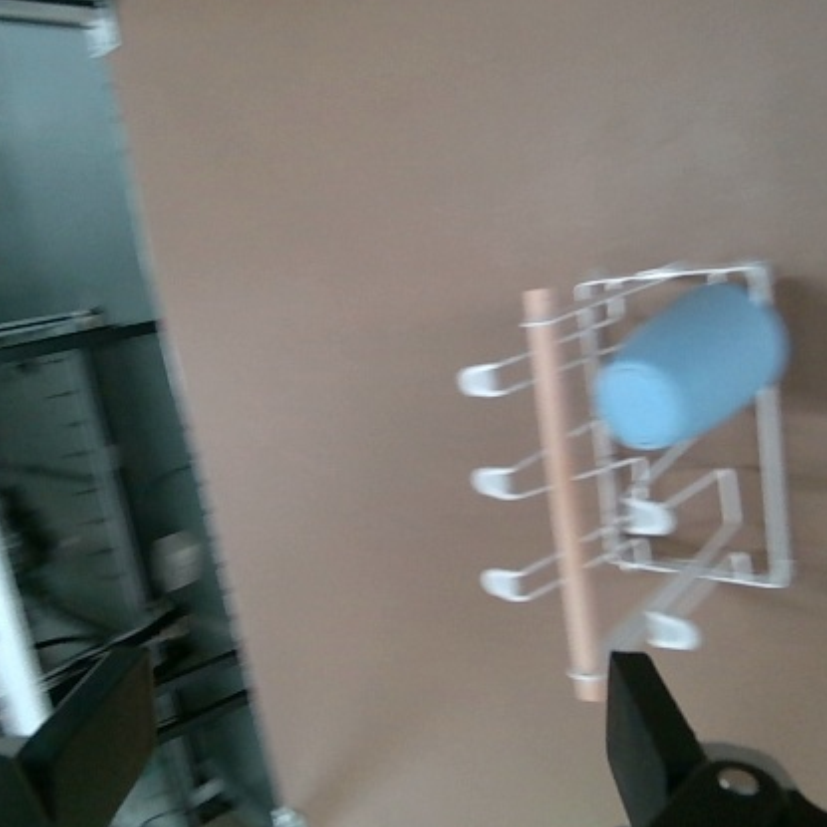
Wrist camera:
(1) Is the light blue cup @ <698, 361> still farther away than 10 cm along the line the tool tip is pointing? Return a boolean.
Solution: true
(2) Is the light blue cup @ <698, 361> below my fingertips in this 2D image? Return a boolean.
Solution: false
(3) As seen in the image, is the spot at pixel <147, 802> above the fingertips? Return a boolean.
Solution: false
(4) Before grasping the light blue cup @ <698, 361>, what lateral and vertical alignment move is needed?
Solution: right 15.3 cm, up 6.3 cm
